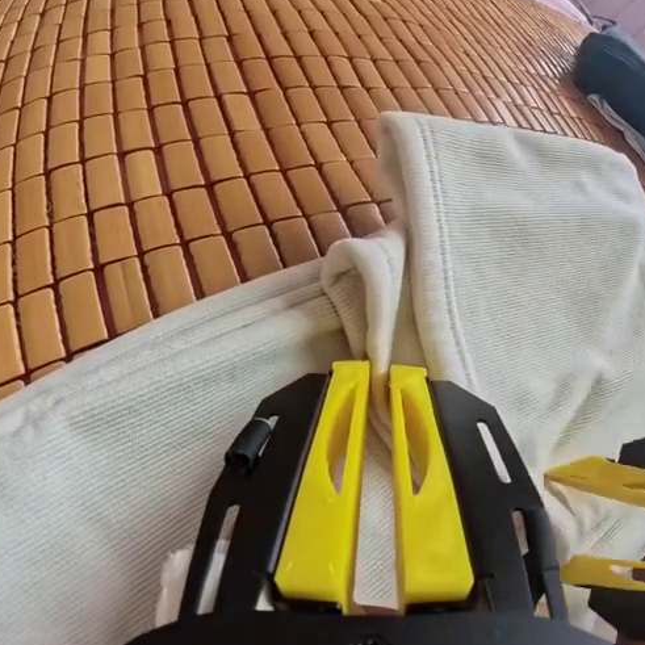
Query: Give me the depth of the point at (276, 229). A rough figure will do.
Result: 8 in
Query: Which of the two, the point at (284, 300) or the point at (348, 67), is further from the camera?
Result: the point at (348, 67)
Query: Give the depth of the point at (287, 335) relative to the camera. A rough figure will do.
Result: 6 in
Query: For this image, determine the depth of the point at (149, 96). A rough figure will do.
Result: 8 in
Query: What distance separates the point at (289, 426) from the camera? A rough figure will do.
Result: 4 in
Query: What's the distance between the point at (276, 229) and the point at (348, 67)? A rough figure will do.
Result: 7 in
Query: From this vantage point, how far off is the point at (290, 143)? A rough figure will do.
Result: 9 in
